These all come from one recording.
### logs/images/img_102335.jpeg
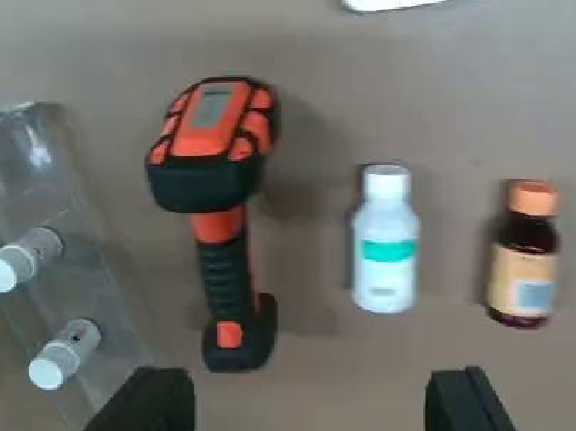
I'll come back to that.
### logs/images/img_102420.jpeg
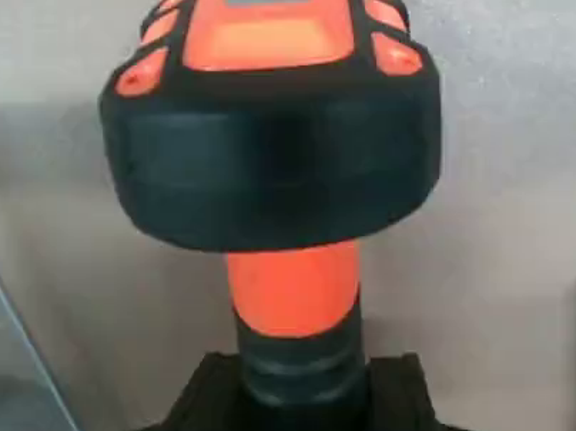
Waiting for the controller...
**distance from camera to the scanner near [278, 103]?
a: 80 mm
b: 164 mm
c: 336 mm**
a: 80 mm

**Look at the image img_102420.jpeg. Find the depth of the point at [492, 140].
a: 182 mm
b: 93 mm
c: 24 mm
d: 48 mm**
a: 182 mm

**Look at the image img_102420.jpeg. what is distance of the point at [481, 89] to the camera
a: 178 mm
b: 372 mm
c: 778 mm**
a: 178 mm

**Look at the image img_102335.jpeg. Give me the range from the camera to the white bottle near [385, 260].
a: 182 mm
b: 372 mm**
b: 372 mm

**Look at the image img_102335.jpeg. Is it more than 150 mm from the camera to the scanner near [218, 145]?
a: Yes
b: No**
a: Yes

